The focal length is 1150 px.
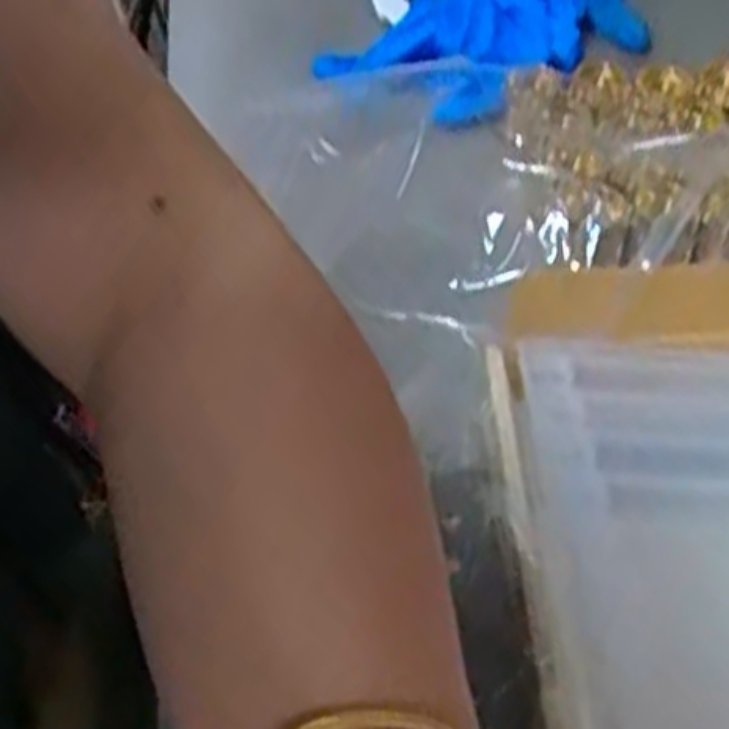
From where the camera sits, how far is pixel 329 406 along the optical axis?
276 millimetres

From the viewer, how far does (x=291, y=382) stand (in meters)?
0.27

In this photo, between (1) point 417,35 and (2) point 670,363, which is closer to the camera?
(2) point 670,363

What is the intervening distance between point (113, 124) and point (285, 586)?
12.2 cm

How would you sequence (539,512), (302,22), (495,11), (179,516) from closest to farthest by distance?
1. (179,516)
2. (539,512)
3. (495,11)
4. (302,22)

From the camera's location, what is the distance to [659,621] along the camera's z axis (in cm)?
33.5

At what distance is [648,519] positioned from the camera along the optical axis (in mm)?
369

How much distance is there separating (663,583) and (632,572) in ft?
0.03

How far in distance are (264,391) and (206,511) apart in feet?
0.11

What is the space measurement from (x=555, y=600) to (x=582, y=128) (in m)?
0.27

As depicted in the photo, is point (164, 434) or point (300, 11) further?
point (300, 11)

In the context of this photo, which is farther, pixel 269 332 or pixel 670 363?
pixel 670 363

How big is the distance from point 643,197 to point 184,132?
0.27 m

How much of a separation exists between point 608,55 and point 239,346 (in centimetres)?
39.1

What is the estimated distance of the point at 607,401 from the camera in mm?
402

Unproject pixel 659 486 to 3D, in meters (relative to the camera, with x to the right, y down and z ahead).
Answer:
(0.097, 0.040, 0.376)

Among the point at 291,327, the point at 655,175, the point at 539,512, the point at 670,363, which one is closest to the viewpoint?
the point at 291,327

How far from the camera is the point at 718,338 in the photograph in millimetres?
437

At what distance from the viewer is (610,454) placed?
1.253 feet

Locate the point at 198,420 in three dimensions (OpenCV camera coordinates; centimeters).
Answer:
(-3.7, 1.2, 25.7)

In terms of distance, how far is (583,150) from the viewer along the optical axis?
530mm

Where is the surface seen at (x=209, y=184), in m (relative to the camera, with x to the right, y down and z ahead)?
(-0.040, -0.046, 0.301)

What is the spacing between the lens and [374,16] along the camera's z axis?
652 mm
